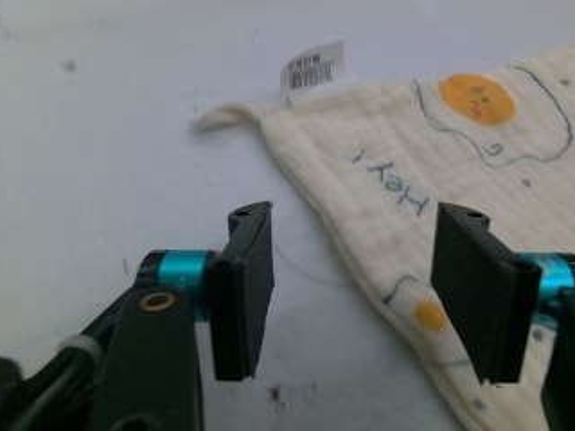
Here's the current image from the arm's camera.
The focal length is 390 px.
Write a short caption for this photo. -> Robot gripper above a patterned cloth
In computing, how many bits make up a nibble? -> Four
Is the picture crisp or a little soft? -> A little soft and grainy
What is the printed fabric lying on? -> A pale, flat surface
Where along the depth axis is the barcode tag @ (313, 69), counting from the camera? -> 0.175 metres
